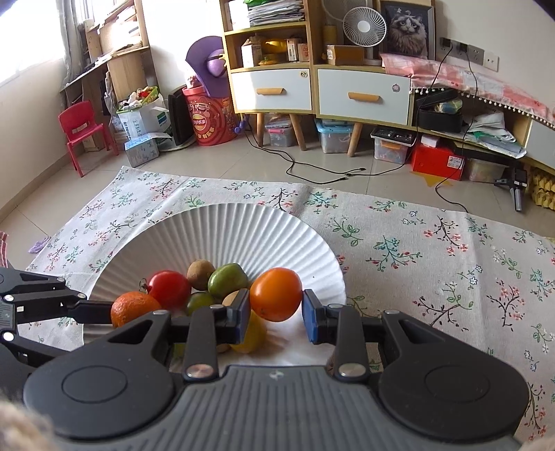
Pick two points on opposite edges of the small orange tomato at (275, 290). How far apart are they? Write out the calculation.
Physical span ≈ 3.0 cm
Edge pixels: (275, 268), (275, 321)
Apparent span = 321 − 268 = 53 px
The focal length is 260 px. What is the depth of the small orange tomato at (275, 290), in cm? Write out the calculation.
Depth = focal length × physical span ÷ apparent span = 260 × 3.0 ÷ 53 = 14.7 cm
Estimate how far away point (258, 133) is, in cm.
117.9
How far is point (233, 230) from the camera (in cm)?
24.4
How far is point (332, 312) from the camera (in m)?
0.102
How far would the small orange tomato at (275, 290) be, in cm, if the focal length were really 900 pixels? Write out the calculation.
Depth = focal length × physical span ÷ apparent span = 900 × 3.0 ÷ 53 = 50.9 cm
